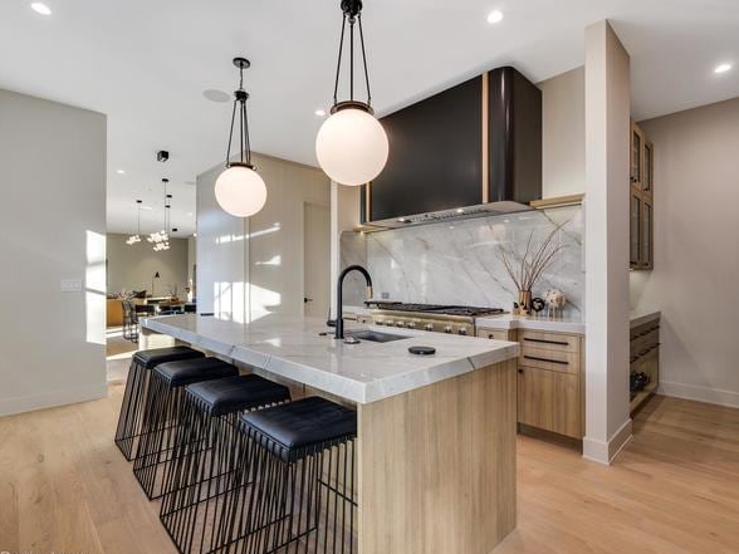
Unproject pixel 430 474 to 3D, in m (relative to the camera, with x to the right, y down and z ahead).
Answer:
(0.22, 0.70, 1.33)

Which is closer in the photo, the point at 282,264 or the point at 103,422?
the point at 103,422

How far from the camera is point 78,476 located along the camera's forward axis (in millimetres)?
2258

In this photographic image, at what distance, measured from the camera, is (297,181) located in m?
5.38

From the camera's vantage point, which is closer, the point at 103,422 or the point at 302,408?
the point at 302,408

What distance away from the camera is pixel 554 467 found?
2337 millimetres

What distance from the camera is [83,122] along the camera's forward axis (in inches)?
148

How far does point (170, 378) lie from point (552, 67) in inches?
137

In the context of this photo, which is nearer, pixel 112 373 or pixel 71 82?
pixel 71 82

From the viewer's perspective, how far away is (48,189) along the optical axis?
3581mm

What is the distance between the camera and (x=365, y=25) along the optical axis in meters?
2.50

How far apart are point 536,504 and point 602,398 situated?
85cm

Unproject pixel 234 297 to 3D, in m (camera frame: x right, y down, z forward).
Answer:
(-1.80, 0.27, 5.04)

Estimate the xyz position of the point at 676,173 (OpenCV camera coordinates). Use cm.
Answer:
(302, -101, 367)

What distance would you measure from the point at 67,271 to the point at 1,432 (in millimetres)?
1439

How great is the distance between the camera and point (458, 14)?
2.39 metres

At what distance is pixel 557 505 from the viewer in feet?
6.35

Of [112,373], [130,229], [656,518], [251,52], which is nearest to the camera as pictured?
[656,518]

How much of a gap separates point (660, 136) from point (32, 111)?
6.03 meters

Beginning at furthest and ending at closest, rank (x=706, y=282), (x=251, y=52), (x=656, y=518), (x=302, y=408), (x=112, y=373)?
1. (x=112, y=373)
2. (x=706, y=282)
3. (x=251, y=52)
4. (x=656, y=518)
5. (x=302, y=408)

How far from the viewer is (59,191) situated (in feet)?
11.9

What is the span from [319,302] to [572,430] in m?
3.83

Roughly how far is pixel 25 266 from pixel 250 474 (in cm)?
297
